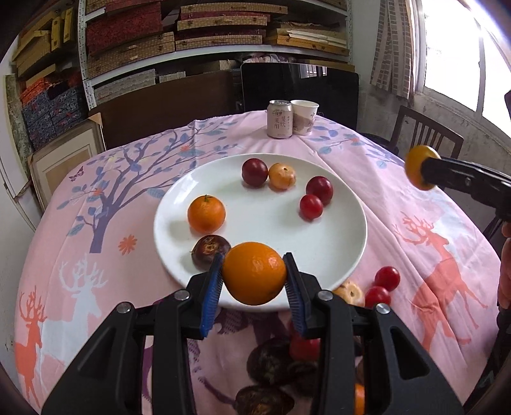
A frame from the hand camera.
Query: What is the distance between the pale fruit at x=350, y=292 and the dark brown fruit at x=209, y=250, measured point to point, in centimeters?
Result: About 14.1 cm.
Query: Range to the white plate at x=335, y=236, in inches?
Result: Depth: 8.8 in.
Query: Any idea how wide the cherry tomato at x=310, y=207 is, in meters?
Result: The cherry tomato at x=310, y=207: about 0.031 m.
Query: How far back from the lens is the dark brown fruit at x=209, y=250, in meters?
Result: I'd estimate 0.190 m.
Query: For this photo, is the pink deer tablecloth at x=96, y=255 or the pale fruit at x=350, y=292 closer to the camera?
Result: The pale fruit is closest.
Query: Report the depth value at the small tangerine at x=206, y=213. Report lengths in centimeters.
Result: Close to 21.4 cm.
